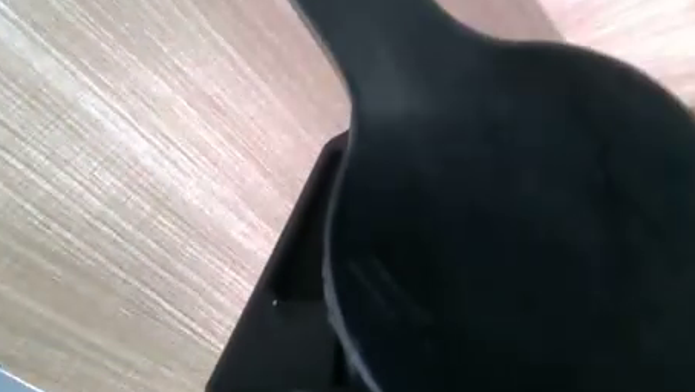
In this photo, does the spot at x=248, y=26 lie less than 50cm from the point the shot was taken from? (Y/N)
Y
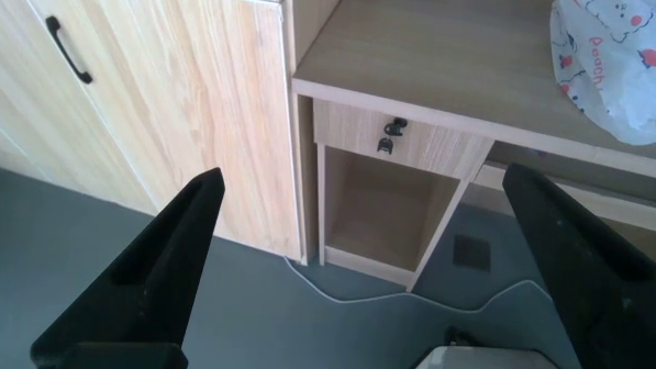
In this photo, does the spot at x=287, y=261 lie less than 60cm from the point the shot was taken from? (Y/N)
N
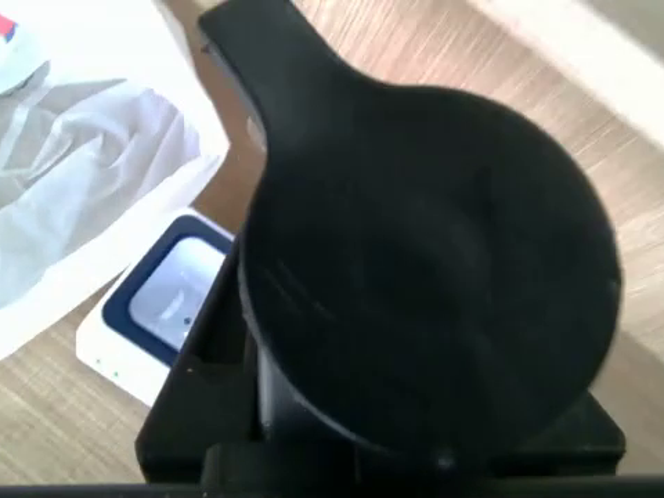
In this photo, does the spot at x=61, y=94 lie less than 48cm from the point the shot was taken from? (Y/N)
Y
